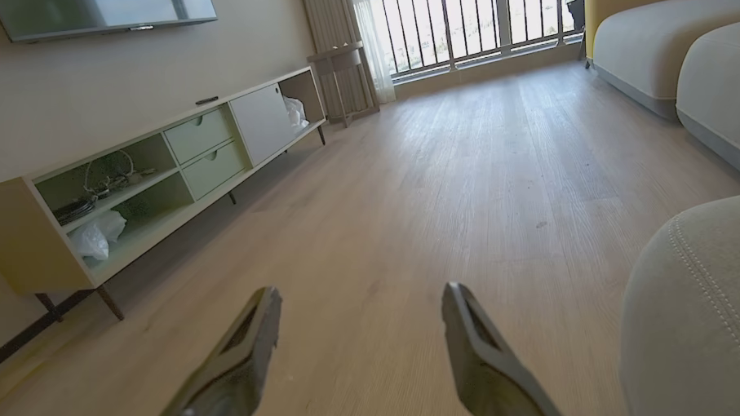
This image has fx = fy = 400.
[request] What's the distance from my viewpoint to point column 609, row 37, in meters? Digits only.
[reply] 2.06
[request] I need to know which of point column 418, row 222 and point column 144, row 112 is farther from the camera.
[reply] point column 144, row 112
[request] How far away from the viewer does point column 139, row 219 sit, in meters? Digits only.
[reply] 1.59
[request] Tell me the distance from the viewpoint to point column 617, row 224. Measure in meters. Digits only.
[reply] 1.04
[request] Say whether point column 407, row 62 sits closer to the lens than point column 564, row 126 does.
[reply] no
[request] How far is point column 617, row 224 from point column 407, row 62, in meters? Digits only.
[reply] 2.96
[request] Estimate the true distance between point column 609, row 37 and point column 139, row 219. Measure in meters. Digits only.
[reply] 2.34
